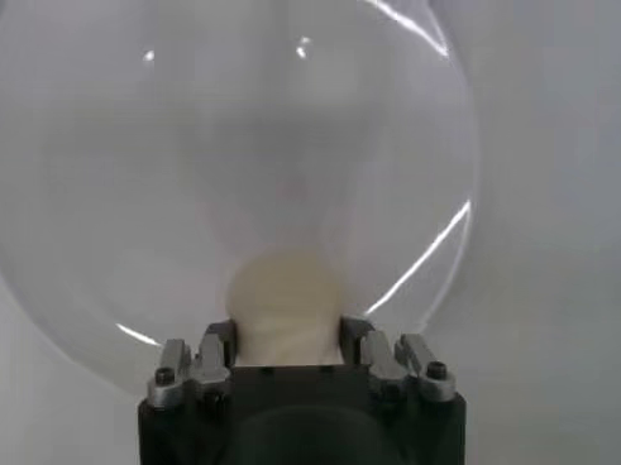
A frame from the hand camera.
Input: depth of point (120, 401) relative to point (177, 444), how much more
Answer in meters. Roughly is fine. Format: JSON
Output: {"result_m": 0.14}
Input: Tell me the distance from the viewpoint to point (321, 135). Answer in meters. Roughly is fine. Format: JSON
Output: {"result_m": 0.28}
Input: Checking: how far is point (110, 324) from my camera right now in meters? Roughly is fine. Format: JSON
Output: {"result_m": 0.25}
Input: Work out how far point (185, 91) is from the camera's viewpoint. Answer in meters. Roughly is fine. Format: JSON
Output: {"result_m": 0.26}
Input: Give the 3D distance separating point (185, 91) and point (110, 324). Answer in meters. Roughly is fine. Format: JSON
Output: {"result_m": 0.15}
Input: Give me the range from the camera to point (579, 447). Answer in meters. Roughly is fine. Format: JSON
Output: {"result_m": 0.33}
